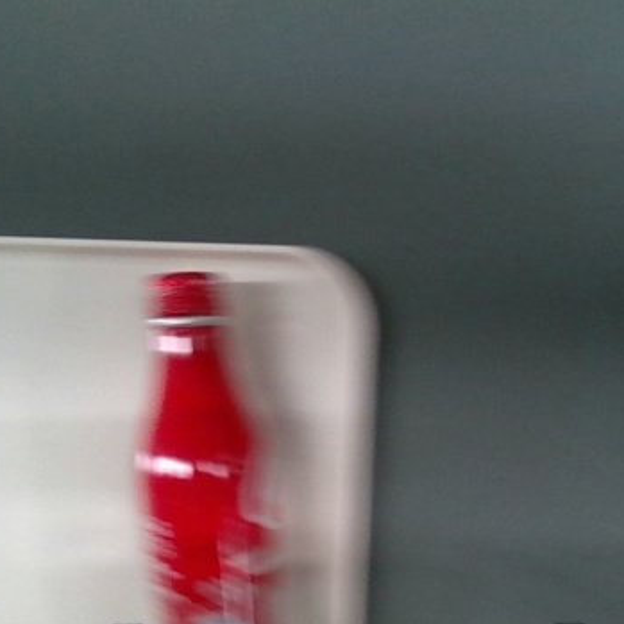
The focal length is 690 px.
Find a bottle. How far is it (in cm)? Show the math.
Pixel: (201, 462)
Edge pixels: (146, 510), (260, 500)
Size in the image = √((260 - 146)² + (510 - 500)²) = 114 px
True size ≈ 4.6 cm
Depth = focal length · true size / size in the image = 690 · 4.6 / 114 = 27.8 cm
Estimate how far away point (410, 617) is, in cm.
31.2
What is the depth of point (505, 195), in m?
0.292
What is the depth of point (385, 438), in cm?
30.5
